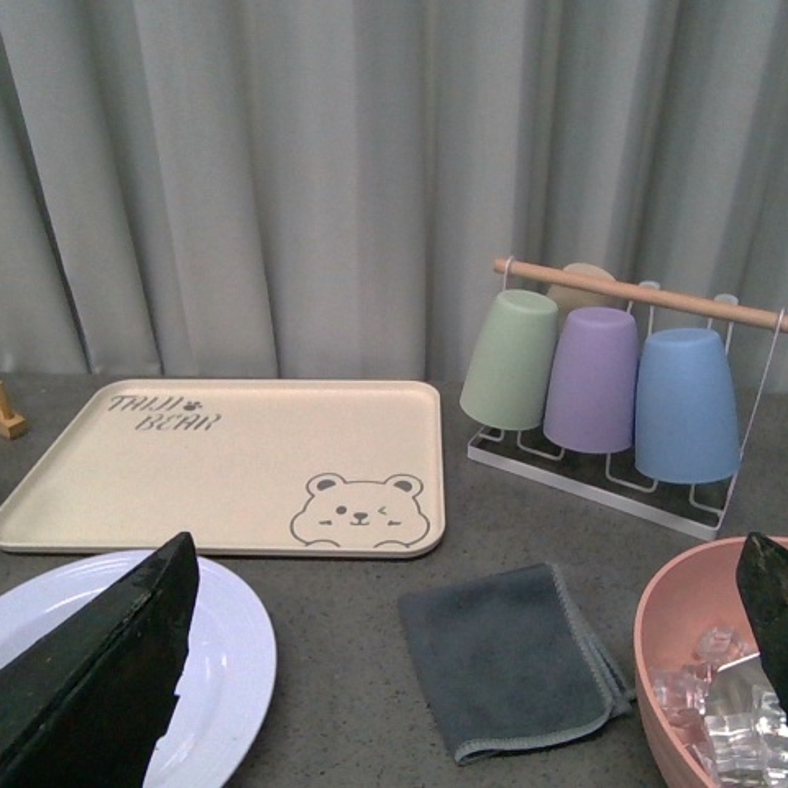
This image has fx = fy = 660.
[request] Reading the photo right to left like a line of Arabic text, do you come to the plate at 225,688 after or before the photo's centre?
A) after B) before
[reply] A
[request] Which direction of camera yaw, left or right, would bring the pink bowl at 691,598 closer to the middle of the image?
A) left B) right
[reply] B
